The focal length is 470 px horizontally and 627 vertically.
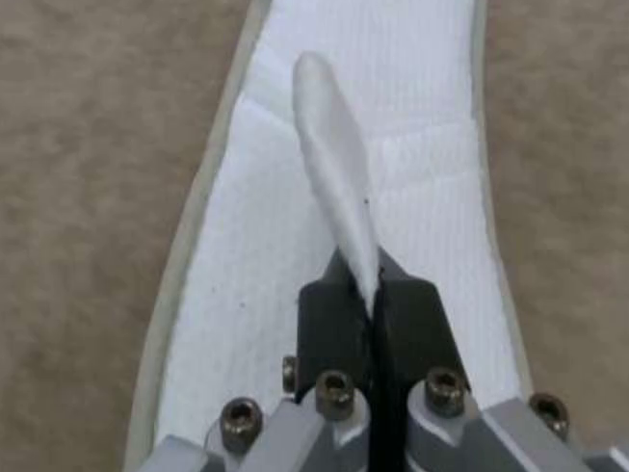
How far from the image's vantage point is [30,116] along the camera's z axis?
18.1 centimetres

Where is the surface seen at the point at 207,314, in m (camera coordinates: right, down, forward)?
(-0.038, 0.021, 0.162)

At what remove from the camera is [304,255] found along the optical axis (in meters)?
0.17

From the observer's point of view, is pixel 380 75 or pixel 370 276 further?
pixel 380 75

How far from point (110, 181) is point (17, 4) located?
81 millimetres

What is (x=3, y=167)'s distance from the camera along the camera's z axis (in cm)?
17.1

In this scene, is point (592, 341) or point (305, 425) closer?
point (305, 425)

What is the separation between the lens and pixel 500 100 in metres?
0.20

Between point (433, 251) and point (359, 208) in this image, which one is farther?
point (433, 251)

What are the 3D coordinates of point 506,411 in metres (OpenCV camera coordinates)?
(0.033, 0.023, 0.077)

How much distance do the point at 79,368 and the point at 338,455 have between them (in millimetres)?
102

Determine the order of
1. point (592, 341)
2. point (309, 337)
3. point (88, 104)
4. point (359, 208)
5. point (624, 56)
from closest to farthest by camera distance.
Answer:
1. point (309, 337)
2. point (359, 208)
3. point (592, 341)
4. point (88, 104)
5. point (624, 56)

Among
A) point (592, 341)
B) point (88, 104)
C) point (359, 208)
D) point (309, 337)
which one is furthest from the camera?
point (88, 104)

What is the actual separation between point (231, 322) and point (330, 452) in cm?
8.5

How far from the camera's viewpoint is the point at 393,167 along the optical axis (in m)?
0.19

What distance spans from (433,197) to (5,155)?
0.538 feet

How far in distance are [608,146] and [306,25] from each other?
138mm

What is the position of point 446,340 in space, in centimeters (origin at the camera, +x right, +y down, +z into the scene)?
(3.0, 1.8, 10.4)

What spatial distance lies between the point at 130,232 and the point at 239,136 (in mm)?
52

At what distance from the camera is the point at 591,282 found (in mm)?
169

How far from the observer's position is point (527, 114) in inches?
7.85

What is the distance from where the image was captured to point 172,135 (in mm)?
187

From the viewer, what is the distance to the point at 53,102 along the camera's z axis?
0.18m
